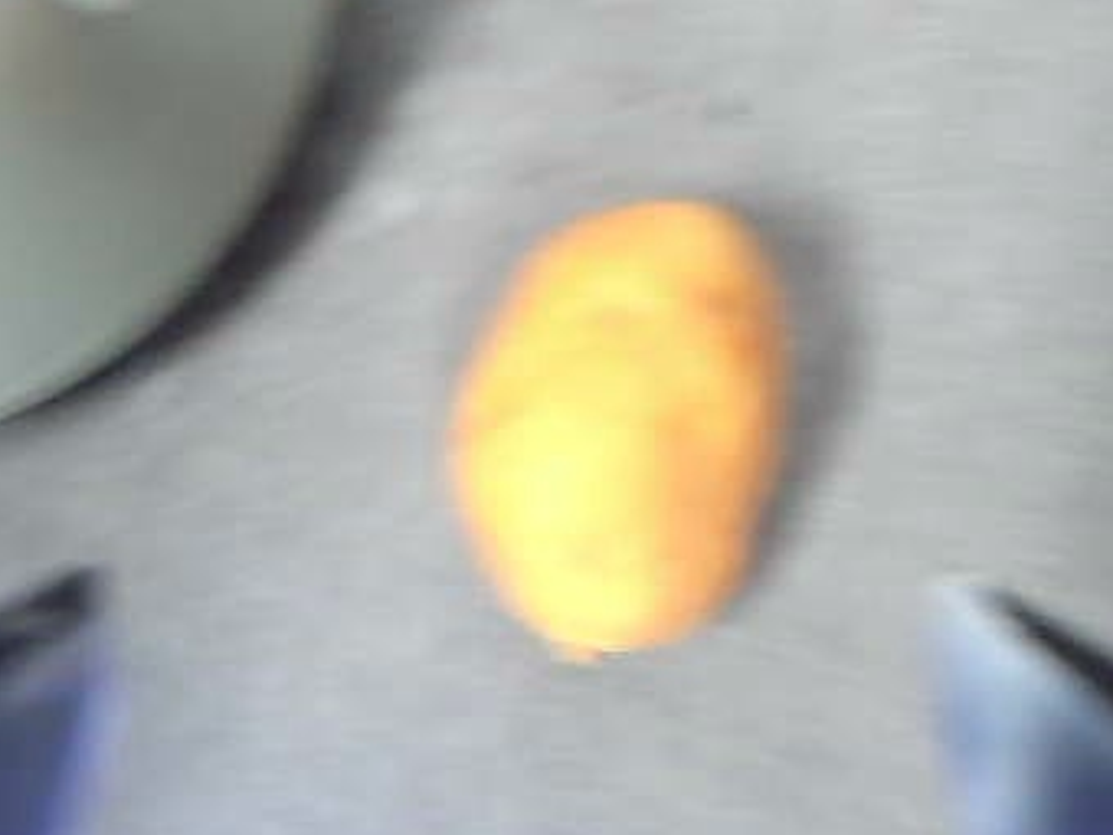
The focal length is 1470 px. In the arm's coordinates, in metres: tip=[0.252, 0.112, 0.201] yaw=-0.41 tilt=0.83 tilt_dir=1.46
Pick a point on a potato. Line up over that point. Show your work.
Potato: at (623, 388)
Where the gripper would land: (801, 810)
Offset right in the image ≈ -0.021 m
Offset up in the image ≈ 0.073 m
Image right, in the arm's axes = (cos(yaw), sin(yaw)) = (cos(-0.41), sin(-0.41)) = (0.917, -0.399)
Image up, in the arm's axes = (-sin(yaw), cos(yaw)) = (0.399, 0.917)
Move = offset right * image right + offset up * image up = -0.021 * (0.917, -0.399) + 0.073 * (0.399, 0.917) = (0.010, 0.075) m
New position = tip + move = (0.252, 0.112) + (0.010, 0.075) = (0.262, 0.187) m
Length of the move = sqrt(0.010^2 + 0.075^2) = 0.076 m
Already lined up (within 0.02 m)? 0.076 >= 0.02, so no
